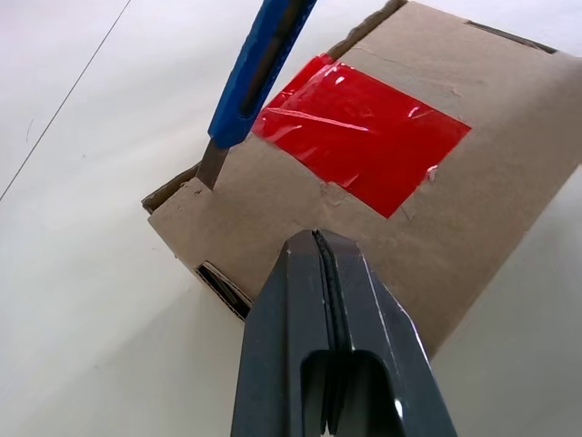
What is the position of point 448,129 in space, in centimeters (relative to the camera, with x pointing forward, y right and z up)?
(11.9, 5.2, 3.0)

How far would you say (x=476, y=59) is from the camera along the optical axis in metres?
0.13

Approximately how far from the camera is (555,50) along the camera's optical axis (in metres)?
0.13

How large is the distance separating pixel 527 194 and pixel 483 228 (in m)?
0.02

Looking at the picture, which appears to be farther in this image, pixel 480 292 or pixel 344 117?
pixel 344 117

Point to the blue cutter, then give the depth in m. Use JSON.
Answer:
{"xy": [260, 67], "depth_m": 0.094}

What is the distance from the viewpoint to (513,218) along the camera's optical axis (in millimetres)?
99

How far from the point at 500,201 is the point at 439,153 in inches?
0.93

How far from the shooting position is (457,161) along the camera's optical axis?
0.11 metres

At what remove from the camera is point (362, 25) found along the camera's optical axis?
0.15 meters

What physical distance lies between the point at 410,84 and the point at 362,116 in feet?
0.08

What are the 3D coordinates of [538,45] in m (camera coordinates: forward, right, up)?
(0.126, 0.088, 0.062)

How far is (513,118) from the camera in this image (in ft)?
0.39

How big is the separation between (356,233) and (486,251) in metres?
0.04

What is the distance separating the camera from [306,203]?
0.11 metres

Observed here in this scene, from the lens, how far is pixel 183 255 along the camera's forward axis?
11.0 cm

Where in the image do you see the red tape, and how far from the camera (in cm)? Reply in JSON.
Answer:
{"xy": [362, 142], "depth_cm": 12.1}
